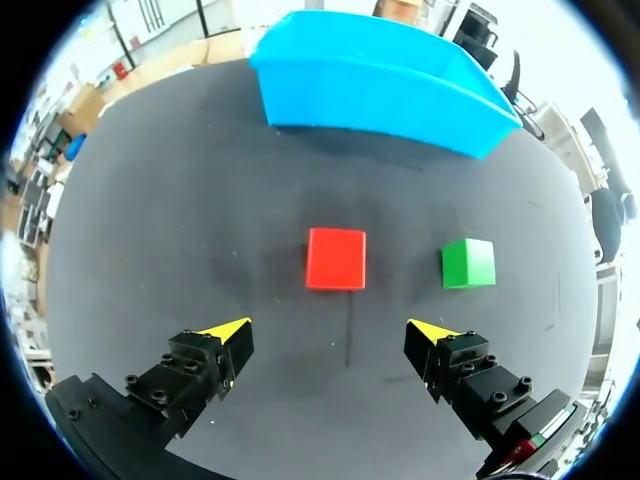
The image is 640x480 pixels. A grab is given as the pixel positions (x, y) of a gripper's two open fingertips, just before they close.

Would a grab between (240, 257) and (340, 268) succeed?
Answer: No

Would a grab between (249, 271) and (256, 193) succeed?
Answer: No

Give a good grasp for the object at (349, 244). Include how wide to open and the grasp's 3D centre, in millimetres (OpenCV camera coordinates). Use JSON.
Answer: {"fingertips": [[289, 261], [373, 266]], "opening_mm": 51, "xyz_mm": [2, 12, 126]}

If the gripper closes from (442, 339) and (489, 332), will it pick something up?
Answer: No

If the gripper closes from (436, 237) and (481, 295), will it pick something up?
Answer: Yes

